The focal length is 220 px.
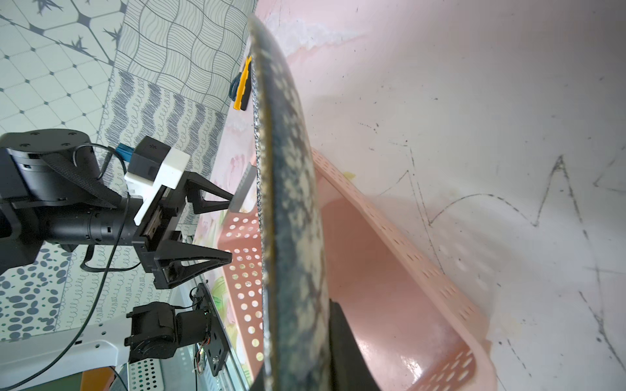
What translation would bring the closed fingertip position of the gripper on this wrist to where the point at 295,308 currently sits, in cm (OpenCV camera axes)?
(-0.4, -2.5, -4.3)

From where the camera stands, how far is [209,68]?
616 millimetres

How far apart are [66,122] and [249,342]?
599 mm

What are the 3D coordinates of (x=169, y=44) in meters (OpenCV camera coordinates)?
(-0.352, -0.344, 0.548)

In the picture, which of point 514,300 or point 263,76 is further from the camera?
point 514,300

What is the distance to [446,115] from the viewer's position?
0.701 feet

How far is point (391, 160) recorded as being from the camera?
9.73 inches

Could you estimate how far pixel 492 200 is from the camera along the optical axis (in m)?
0.18

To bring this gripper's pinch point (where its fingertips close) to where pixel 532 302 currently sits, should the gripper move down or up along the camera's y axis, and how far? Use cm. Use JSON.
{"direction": "down", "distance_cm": 2.3}

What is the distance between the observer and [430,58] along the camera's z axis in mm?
234

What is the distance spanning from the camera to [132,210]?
248 mm

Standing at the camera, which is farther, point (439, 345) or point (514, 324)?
point (439, 345)

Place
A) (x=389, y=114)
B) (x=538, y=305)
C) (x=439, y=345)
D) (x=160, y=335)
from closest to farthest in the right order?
(x=538, y=305)
(x=439, y=345)
(x=389, y=114)
(x=160, y=335)

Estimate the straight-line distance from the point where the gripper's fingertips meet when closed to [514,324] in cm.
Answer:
16.6

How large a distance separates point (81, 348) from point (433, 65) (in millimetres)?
632

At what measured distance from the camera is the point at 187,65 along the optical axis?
1.914ft

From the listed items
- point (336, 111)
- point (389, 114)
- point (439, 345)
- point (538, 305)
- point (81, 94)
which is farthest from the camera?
point (81, 94)

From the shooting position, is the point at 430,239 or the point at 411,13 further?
the point at 411,13

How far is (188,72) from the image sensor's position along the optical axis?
0.59m

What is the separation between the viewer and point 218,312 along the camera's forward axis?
0.48 metres

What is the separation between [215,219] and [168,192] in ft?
1.04

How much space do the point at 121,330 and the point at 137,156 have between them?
360 millimetres

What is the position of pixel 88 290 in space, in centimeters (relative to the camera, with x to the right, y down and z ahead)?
(-60.7, 25.2, 60.0)

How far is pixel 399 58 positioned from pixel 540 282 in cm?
24.0

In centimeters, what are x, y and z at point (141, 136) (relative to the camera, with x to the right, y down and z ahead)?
(-43.6, -13.3, 56.6)

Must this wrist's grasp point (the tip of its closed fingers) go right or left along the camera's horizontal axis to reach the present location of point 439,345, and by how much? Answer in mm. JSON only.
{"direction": "right", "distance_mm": 106}

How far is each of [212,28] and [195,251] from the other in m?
0.60
